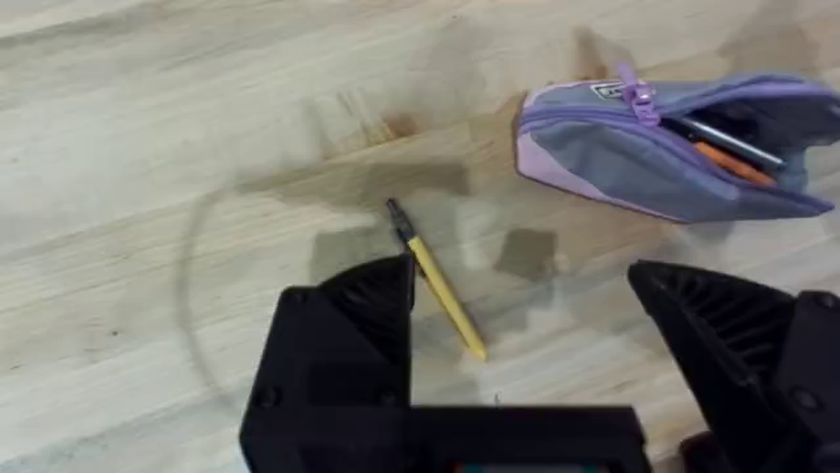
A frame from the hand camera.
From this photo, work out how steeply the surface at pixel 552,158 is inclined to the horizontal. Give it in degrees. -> 69 deg
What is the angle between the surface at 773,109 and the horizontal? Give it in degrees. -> 87 deg
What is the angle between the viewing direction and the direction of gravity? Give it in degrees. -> 9 deg
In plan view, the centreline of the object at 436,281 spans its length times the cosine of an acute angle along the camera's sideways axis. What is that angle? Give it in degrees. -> 59 deg
